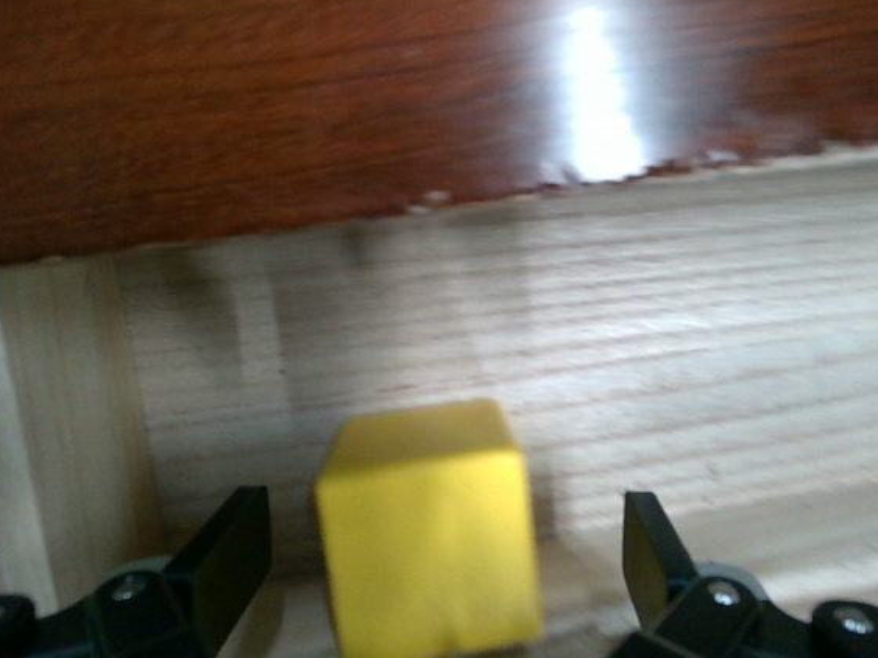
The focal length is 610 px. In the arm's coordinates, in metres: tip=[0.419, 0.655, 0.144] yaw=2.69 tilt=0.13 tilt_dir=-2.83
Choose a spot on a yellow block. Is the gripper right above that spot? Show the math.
Yellow block: pixel (423, 487)
Going straight down, the gripper lands at: (452, 505)
Error right in the image ≈ -0.008 m
Error up in the image ≈ 0.012 m
Image right, in the arm's axes = (cos(yaw), sin(yaw)) = (cos(2.69), sin(2.69)) = (-0.900, 0.436)
Image up, in the arm's axes = (-sin(yaw), cos(yaw)) = (-0.436, -0.900)
Move = error right × image right + error up × image up = -0.008 × (-0.900, 0.436) + 0.012 × (-0.436, -0.900) = (0.002, -0.014) m
Target = tip + move = (0.419, 0.655) + (0.002, -0.014) = (0.421, 0.641) m
Distance to move = √(0.002² + (-0.014)²) = 0.014 m
Lined up (within 0.02 m)? 0.014 < 0.02, so yes
